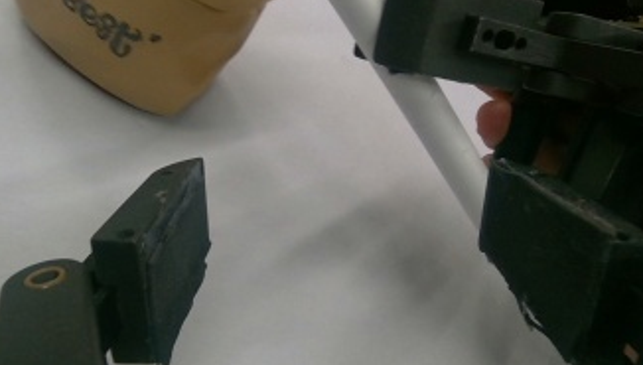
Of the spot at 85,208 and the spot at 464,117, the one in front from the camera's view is the spot at 85,208.
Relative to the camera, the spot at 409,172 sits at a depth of 26.4 cm.
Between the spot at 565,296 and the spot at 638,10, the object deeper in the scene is the spot at 638,10.
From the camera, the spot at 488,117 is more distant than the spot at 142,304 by 8.6 cm.
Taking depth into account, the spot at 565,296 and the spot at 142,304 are 7.0 cm apart.
